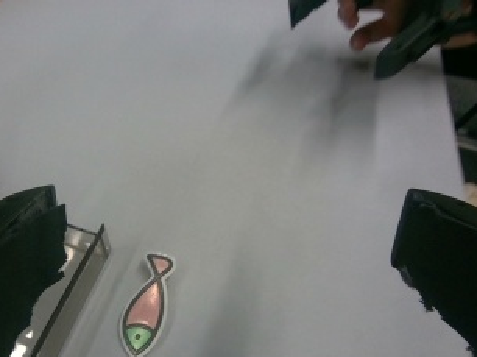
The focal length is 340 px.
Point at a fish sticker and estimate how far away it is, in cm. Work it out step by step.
Location: (145, 304)
Endpoints: (129, 301), (165, 313)
Size in pixels = sqrt((165 - 129)^2 + (313 - 301)^2) = 38 px
Actual size: about 2.1 cm
Distance = focal length * actual size / size in pixels = 340 * 2.1 / 38 = 18.8 cm
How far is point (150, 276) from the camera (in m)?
0.199
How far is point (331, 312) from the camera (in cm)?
19.2
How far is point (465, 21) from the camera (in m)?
0.208
